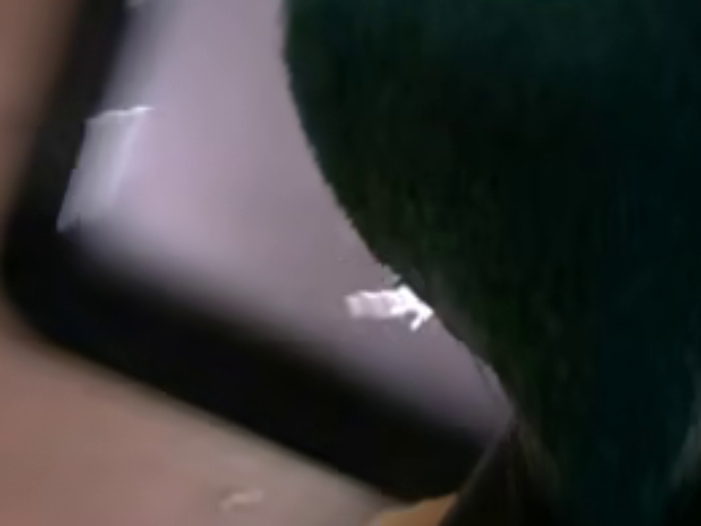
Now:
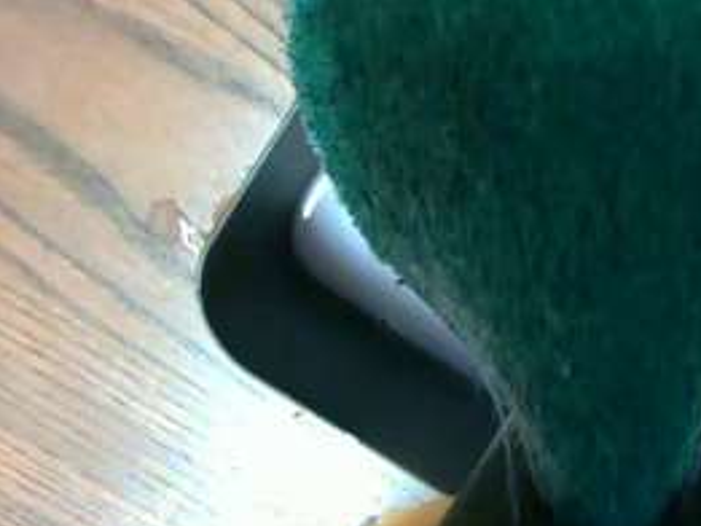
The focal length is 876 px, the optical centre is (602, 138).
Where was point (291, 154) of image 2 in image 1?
[77, 161]
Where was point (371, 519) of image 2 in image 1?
[236, 489]
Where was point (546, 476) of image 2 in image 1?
on the gripper
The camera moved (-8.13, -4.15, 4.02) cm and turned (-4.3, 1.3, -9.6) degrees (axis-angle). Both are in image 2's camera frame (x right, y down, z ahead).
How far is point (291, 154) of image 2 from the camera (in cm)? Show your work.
Same point in image 1: (77, 161)
Lens distortion: small
With the camera's turn undone = (77, 161) rotated by (4.3, -1.3, 9.6) degrees = (56, 4)
Disparity in x = 56 - 291 = -235 px
Pixels from centre = 56 - 602 = -546 px
Depth = (focal length · move right - pixels from centre · move ahead) / disparity = (876 · (-8.13) - (-546) · 4.02) / (-235) = (-7121.88 - (-2194.92)) / (-235) = -4926.96 / (-235) = 21.0 cm
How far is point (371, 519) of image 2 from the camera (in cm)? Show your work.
Same point in image 1: (236, 489)
Lens distortion: small
With the camera's turn undone = (236, 489) rotated by (4.3, -1.3, 9.6) degrees = (174, 352)
Disparity in x = 174 - 371 = -197 px
Pixels from centre = 174 - 602 = -428 px
Depth = (focal length · move right - pixels from centre · move ahead) / disparity = (876 · (-8.13) - (-428) · 4.02) / (-197) = (-7121.88 - (-1720.56)) / (-197) = -5401.32 / (-197) = 27.4 cm
